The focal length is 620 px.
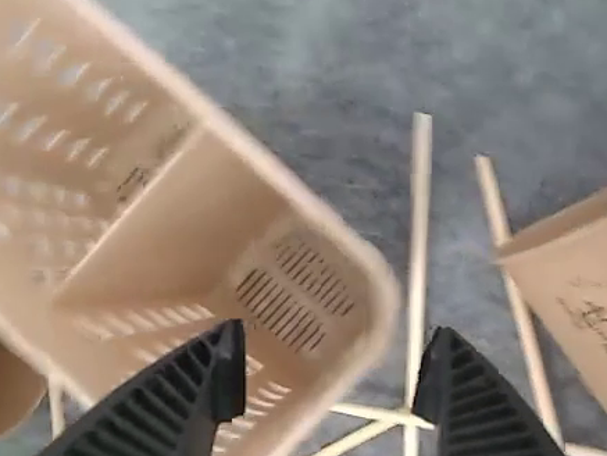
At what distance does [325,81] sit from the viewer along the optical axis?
0.309 m

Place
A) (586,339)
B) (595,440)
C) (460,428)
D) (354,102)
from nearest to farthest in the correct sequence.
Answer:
(460,428) → (586,339) → (595,440) → (354,102)

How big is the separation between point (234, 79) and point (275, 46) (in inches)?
1.05

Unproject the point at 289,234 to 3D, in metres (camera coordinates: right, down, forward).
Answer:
(-0.007, 0.003, 0.303)

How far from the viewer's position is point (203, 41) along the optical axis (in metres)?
0.324

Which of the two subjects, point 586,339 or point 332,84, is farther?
point 332,84

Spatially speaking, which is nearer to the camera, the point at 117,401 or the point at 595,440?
the point at 117,401

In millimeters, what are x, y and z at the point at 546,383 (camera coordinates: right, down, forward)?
(106, 68, 276)

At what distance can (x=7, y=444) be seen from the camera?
32.3 centimetres

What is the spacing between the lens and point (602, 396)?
240 millimetres

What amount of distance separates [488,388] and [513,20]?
23.2 cm

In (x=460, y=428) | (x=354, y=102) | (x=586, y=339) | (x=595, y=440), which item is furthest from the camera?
(x=354, y=102)

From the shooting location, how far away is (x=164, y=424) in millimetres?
99

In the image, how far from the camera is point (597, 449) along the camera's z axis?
0.268 m

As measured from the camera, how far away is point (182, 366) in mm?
116

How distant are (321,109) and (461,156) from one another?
2.79 inches

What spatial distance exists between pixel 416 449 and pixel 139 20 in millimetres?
256

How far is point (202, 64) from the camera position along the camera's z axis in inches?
12.71

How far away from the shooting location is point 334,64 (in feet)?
1.013

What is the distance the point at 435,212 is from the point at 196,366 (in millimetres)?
198

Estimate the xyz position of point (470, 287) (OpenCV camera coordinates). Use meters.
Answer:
(0.076, 0.027, 0.287)

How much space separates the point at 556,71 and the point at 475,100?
0.121ft
